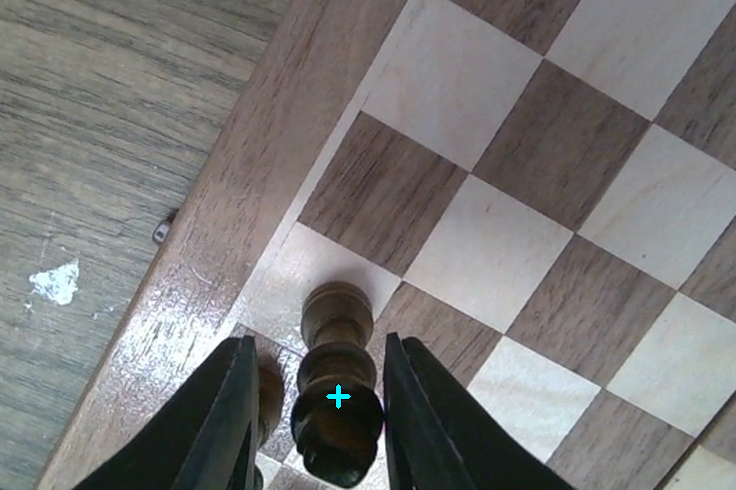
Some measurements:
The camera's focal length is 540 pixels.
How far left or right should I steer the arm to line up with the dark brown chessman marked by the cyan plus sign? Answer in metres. About 0.003 m right.
